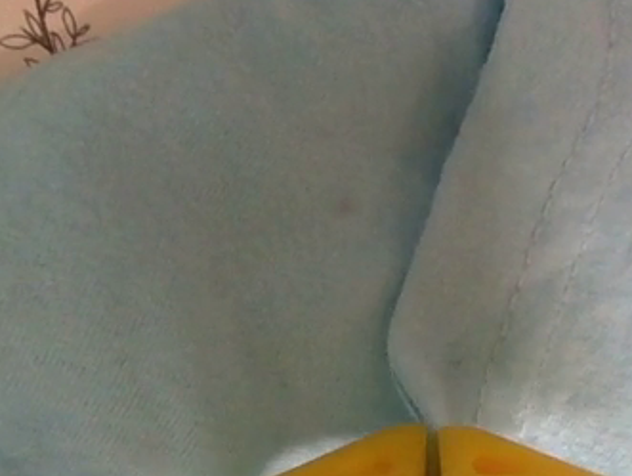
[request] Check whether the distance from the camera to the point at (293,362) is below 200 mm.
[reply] Yes.
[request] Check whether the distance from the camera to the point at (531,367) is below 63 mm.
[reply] No.
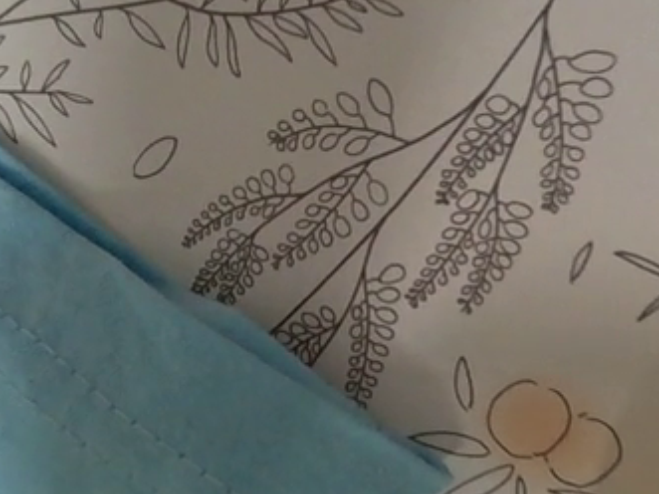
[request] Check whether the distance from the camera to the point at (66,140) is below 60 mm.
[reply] No.
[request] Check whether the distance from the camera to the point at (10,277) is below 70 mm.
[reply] No.
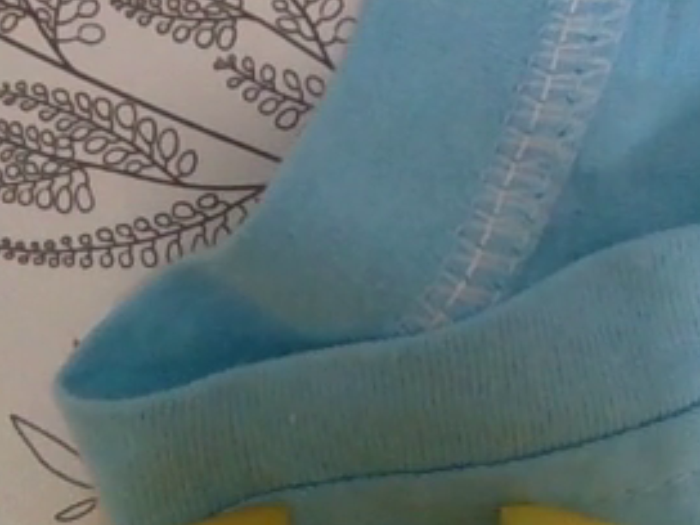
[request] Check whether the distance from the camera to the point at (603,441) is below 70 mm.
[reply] No.
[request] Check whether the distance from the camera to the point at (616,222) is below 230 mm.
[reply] Yes.
